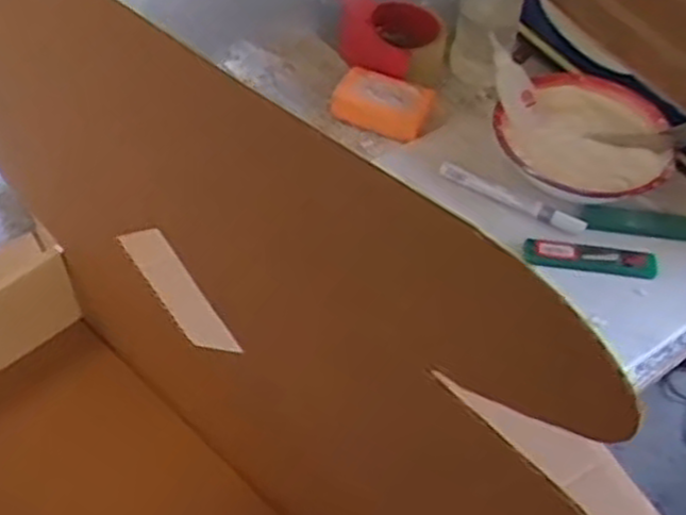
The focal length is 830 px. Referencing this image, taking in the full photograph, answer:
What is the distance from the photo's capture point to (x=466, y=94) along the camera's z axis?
0.86m

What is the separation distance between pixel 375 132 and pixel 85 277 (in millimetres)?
336

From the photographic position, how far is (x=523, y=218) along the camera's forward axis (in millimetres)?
753

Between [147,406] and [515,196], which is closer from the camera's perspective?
[147,406]

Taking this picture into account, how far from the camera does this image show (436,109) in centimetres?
83.4

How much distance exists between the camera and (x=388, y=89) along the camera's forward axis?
0.82m

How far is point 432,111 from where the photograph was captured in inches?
32.74

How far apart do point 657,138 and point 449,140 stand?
0.620ft

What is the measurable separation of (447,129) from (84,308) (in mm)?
396

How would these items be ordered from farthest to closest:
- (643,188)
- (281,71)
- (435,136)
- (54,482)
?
(281,71)
(435,136)
(643,188)
(54,482)

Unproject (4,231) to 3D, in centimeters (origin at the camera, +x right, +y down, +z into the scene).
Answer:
(-30.1, -2.3, 73.2)

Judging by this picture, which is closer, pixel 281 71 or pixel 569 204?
pixel 569 204

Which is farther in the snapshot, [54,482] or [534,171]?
[534,171]

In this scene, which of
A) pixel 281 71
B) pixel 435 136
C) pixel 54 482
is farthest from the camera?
pixel 281 71

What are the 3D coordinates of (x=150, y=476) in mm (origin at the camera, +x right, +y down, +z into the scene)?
(-134, 152, 572)

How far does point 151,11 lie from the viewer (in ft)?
3.12

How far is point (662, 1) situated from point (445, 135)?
0.730 ft

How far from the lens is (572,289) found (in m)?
0.72

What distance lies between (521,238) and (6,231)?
45.8 centimetres

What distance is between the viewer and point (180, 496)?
1.855 ft

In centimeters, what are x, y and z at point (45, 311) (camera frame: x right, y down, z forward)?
(-22.7, 4.1, 62.8)

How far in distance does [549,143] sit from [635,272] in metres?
0.14

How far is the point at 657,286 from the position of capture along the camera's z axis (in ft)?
2.36
